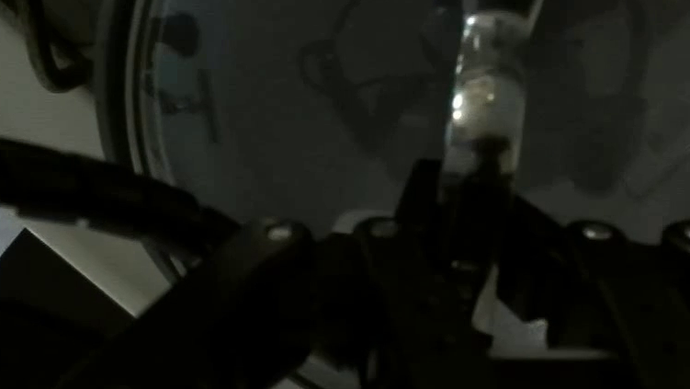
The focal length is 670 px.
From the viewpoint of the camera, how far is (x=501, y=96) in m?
0.142

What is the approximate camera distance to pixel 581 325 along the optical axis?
0.110m

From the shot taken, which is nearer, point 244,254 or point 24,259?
point 244,254

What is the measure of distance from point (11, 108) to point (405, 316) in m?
0.262

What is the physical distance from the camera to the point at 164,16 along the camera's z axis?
0.185m

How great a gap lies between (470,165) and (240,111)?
85 millimetres

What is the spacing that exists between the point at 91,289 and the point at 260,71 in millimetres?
419

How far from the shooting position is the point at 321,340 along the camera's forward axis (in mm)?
123

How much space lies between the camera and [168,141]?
0.662 ft

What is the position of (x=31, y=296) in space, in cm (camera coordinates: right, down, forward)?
(-26.1, 8.5, 56.2)

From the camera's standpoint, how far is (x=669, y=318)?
9.3cm

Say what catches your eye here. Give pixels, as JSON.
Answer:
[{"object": "glass lid", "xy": [600, 59]}]

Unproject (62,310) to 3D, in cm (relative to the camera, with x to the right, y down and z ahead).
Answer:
(-23.7, 9.7, 56.6)

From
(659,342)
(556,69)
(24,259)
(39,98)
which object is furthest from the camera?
(24,259)

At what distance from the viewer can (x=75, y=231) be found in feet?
1.027

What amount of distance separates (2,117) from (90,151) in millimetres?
42

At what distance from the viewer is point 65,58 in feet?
0.927

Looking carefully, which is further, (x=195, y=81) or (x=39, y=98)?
(x=39, y=98)
